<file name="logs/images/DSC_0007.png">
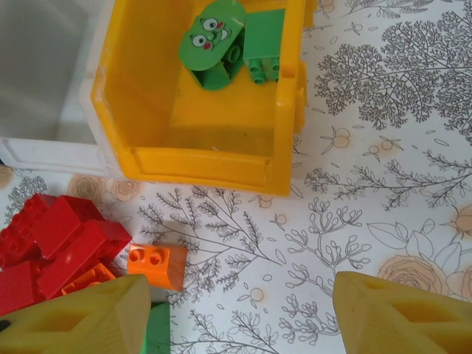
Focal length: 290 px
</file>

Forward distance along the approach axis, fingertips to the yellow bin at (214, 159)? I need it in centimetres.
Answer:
9.9
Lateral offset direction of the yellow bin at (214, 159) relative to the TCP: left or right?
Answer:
left
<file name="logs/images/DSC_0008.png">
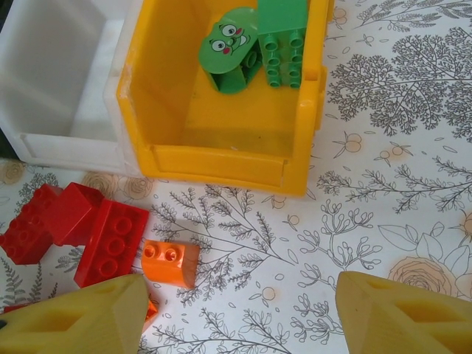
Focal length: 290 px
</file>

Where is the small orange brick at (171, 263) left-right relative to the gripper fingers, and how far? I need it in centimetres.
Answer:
4.5 to the left
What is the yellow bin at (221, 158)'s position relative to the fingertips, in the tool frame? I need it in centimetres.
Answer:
1.1 to the left, 0.2 up, 10.7 forward
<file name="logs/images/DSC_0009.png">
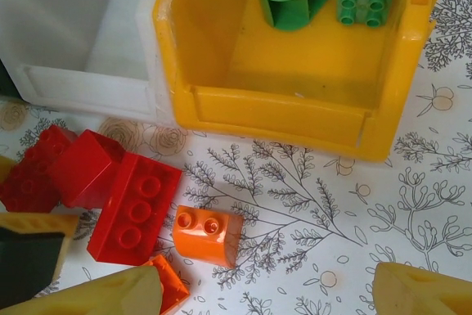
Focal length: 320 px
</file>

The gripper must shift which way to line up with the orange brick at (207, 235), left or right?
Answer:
left
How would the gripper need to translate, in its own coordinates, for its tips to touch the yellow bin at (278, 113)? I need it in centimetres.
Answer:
0.7 to the right, 2.2 up, 9.1 forward
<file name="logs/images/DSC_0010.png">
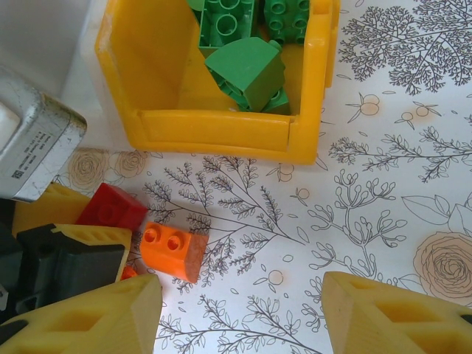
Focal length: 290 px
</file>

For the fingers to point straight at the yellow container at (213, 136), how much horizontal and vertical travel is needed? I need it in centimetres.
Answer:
1.5 to the left, 2.1 up
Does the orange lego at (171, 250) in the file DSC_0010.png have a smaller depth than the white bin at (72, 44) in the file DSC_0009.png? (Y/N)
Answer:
Y
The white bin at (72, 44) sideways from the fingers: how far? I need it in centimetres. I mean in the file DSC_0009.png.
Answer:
14.3 to the left
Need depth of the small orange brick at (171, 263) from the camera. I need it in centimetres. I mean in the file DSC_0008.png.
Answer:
19.3
